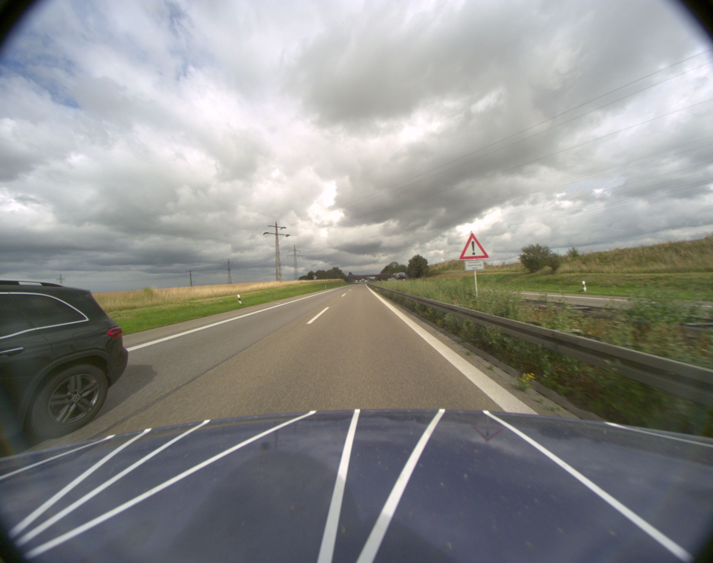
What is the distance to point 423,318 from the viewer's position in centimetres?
1045

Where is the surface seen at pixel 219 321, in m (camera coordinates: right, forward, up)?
(-6.63, 11.95, -1.76)

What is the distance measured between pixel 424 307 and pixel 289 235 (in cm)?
5425

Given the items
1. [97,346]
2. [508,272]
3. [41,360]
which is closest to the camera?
[41,360]

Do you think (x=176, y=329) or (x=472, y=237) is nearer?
(x=472, y=237)

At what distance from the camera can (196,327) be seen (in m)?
10.3

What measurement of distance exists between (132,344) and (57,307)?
94 cm

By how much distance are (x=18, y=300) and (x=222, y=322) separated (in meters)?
9.11

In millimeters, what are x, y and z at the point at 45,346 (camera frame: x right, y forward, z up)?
(-3234, 2591, -647)

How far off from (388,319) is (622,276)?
2108 cm

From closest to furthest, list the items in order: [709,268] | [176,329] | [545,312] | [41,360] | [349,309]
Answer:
[41,360], [545,312], [176,329], [349,309], [709,268]

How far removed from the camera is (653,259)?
73.2 feet

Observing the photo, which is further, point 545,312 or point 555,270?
point 555,270

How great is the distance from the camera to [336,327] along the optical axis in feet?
30.2

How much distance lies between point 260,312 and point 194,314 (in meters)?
3.51

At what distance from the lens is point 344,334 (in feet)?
26.1

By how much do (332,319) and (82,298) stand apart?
8.59 meters

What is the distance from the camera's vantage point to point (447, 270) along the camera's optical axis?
70.4 meters

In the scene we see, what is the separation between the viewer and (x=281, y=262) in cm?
5827

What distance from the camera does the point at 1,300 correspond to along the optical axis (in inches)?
98.8

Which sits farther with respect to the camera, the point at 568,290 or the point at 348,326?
the point at 568,290

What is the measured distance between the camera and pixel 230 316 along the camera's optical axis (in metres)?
13.6

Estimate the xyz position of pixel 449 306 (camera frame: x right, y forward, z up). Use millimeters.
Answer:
(2979, 8186, -737)
